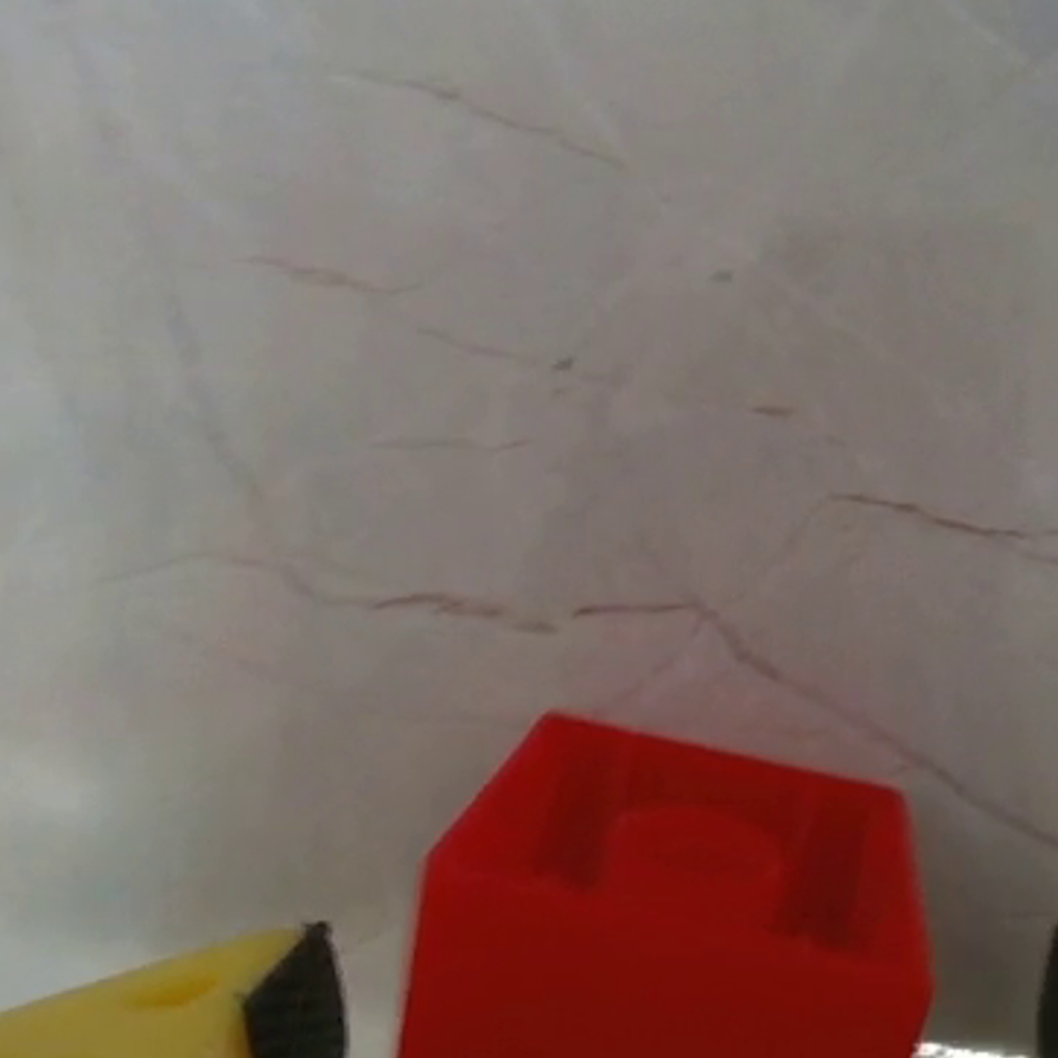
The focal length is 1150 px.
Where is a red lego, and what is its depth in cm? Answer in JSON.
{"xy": [668, 1001], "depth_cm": 6.8}
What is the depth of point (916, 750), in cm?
9.6
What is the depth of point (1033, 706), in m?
0.094
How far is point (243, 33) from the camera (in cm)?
9.3
